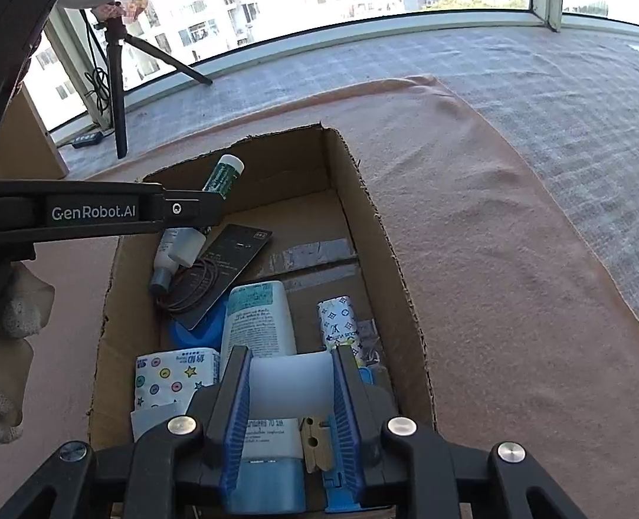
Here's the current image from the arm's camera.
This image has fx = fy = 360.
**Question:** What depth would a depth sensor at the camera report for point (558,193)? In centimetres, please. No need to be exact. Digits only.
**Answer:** 28

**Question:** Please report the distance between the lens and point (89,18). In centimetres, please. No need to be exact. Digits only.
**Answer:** 40

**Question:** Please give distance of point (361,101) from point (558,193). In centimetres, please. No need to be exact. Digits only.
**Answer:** 24

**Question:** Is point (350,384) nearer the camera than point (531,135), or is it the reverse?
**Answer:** point (350,384)

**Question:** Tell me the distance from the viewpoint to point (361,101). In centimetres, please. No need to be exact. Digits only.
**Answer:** 40

